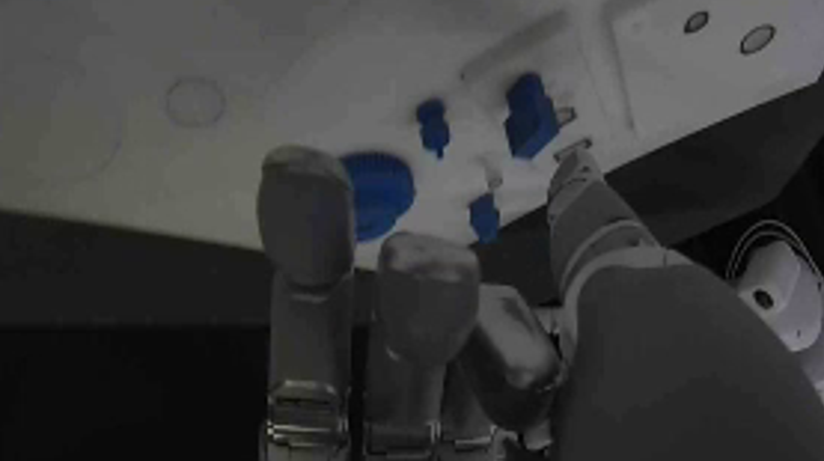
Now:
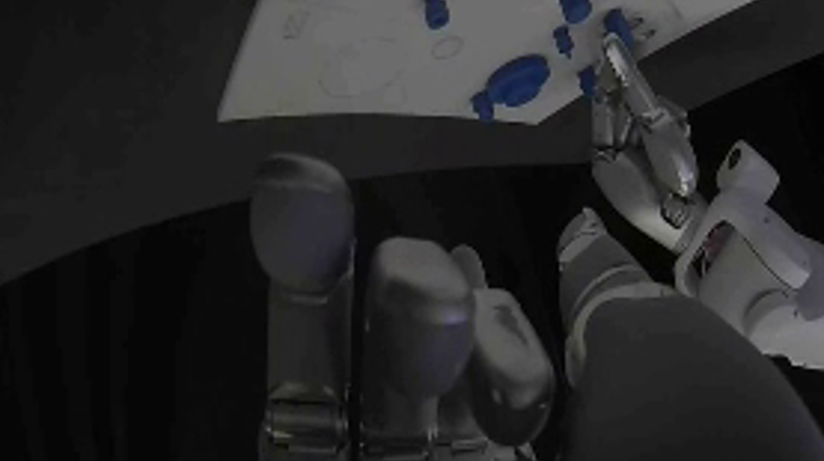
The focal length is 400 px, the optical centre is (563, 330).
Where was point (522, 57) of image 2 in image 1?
[369, 154]
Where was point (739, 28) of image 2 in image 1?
[692, 163]
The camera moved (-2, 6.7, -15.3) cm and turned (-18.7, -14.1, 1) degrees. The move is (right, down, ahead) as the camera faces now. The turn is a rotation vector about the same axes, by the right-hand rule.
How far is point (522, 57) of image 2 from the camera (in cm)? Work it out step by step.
Same point in image 1: (369, 154)
Lens distortion: too large to triangulate
Estimated depth ≈ 32.0 cm
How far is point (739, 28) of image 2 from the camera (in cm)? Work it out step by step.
Same point in image 1: (692, 163)
Lens distortion: too large to triangulate
Estimated depth ≈ 40.9 cm
